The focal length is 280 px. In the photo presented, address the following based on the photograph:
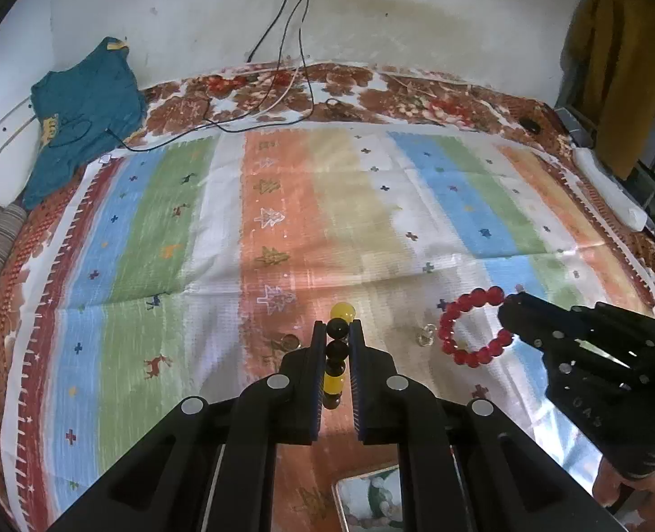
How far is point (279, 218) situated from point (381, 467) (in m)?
0.328

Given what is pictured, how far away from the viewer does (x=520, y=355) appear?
10.59 inches

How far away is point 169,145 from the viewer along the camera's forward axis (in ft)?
1.618

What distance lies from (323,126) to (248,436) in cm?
62.0

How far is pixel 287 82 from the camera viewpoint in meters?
0.670

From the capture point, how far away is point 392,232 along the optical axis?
0.373 m

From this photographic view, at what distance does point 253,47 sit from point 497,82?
933 mm

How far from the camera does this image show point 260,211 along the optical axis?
1.254 ft

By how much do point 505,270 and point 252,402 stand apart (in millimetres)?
395

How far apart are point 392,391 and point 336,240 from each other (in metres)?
0.297

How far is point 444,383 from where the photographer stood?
252 mm

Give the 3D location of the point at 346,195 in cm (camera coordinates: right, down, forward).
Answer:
(2.9, -10.9, 41.7)

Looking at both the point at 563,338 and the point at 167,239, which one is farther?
the point at 167,239

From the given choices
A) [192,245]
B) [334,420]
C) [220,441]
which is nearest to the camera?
[220,441]

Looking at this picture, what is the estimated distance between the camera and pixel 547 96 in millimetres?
779

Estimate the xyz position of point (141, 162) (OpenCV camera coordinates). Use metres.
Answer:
(-0.392, -0.214, 0.454)

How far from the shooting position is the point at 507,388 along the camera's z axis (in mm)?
239

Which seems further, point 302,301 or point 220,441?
point 302,301

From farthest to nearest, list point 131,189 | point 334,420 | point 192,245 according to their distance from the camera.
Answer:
point 131,189 > point 192,245 > point 334,420

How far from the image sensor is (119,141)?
49.9 centimetres

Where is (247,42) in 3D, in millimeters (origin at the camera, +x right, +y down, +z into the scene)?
(-260, -699, 630)

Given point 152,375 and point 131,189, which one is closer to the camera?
point 152,375

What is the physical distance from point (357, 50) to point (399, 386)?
3.186 ft
